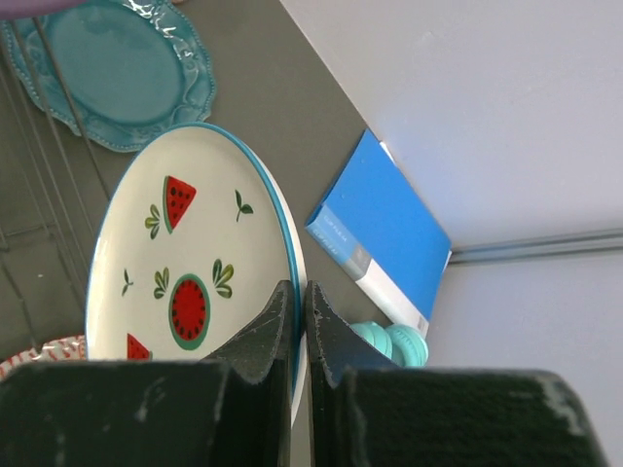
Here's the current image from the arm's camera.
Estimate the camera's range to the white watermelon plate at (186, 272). Roughly 21.5 centimetres.
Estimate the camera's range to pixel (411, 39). Roughly 54.5 centimetres.
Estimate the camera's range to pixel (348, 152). Roughly 64.3 centimetres.
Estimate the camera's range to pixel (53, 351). Roughly 32.7 centimetres.
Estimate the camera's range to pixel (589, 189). Roughly 58.3 centimetres.
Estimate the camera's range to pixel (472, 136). Roughly 61.1 centimetres.
